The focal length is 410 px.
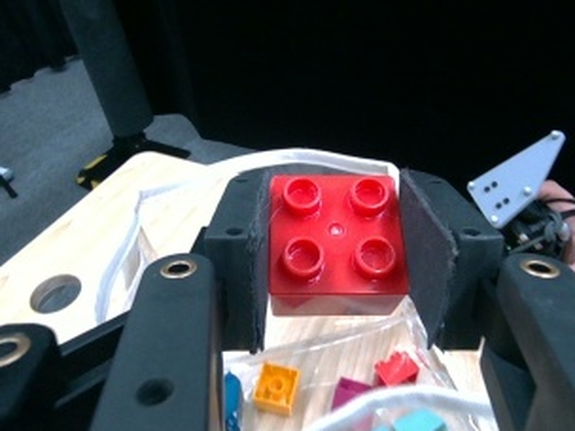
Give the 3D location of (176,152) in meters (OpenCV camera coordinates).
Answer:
(-0.437, -0.252, 1.661)

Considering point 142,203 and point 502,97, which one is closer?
point 142,203

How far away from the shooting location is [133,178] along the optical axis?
57.9 cm

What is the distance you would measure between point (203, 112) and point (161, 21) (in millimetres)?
316

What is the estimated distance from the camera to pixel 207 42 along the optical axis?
129.8 cm

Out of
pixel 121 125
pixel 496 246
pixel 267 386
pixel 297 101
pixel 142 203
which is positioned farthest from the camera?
pixel 121 125

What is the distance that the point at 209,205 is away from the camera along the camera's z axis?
53.3 cm

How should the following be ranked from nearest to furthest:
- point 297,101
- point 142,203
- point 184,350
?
point 184,350
point 142,203
point 297,101

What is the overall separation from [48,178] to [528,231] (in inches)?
71.44

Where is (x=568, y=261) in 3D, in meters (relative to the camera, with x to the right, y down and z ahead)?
(0.238, 0.039, 0.332)

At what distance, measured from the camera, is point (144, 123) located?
1600 mm

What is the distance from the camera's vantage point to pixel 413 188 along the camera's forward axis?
104 mm

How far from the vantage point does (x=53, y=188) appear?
5.459 feet

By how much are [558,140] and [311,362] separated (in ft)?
0.915

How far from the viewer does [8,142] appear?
75.76 inches

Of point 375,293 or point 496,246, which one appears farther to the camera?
point 375,293

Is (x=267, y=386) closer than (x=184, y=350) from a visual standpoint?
No

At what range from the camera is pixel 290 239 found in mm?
115

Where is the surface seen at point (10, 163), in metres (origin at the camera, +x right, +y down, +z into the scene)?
(-1.172, -0.220, 1.798)

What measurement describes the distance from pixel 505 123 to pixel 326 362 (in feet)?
2.753

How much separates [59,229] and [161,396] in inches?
20.72

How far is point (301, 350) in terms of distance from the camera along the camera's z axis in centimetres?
37.7

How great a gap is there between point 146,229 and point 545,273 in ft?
1.588
